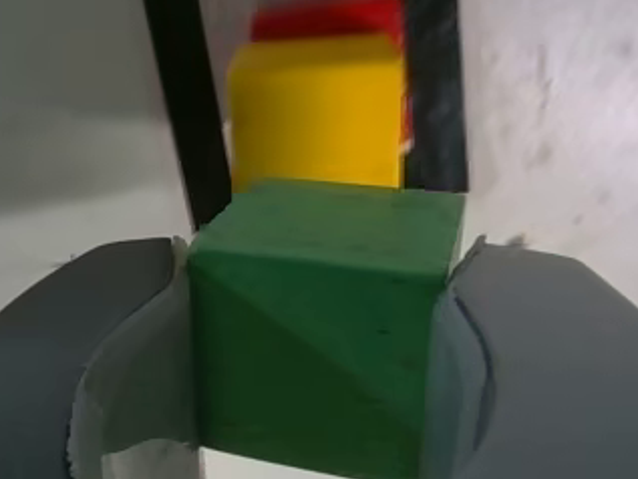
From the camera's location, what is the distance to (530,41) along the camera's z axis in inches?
10.47

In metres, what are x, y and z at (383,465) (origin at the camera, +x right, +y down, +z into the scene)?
(0.009, 0.033, 0.116)

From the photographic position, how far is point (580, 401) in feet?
0.257

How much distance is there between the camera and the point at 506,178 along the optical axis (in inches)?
11.10

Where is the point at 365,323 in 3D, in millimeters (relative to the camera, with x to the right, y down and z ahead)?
(6, 12, 109)

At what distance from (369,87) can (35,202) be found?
0.465 feet

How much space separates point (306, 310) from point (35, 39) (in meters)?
0.193

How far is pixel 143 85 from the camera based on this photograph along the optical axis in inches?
10.51

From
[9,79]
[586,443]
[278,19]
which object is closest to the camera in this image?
[586,443]

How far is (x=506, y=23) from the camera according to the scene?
26.4 cm

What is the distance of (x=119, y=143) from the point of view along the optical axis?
27.4 cm

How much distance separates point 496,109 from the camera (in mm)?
274

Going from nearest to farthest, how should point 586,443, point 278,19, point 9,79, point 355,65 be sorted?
point 586,443 < point 355,65 < point 278,19 < point 9,79

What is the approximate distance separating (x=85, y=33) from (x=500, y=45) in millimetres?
133

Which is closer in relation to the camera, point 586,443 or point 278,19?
point 586,443

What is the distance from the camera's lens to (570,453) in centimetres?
7.2

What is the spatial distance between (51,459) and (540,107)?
232 mm

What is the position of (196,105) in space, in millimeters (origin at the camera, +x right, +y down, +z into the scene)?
(-42, -45, 270)

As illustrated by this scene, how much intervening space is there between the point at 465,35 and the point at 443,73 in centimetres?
1.3

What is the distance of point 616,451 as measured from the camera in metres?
0.072

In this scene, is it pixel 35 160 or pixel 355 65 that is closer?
pixel 355 65

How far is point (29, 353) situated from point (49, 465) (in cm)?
1.9
